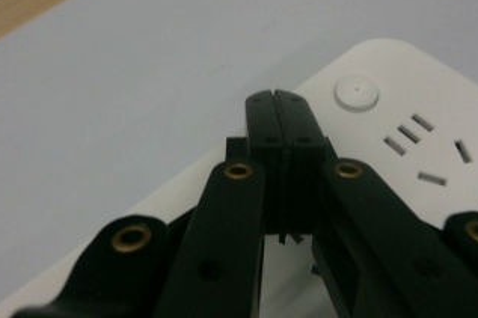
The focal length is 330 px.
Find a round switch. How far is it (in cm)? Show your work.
Location: (356, 89)
Opposite edges: (335, 93), (377, 93)
Apparent size = 377 − 335 = 42 px
Actual size ≈ 1.5 cm
Distance = focal length × actual size ÷ apparent size = 330 × 1.5 ÷ 42 = 11.8 cm
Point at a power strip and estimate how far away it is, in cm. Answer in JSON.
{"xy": [407, 118], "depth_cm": 11.0}
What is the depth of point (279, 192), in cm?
8.5
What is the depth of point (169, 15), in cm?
20.6
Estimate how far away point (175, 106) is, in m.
0.168
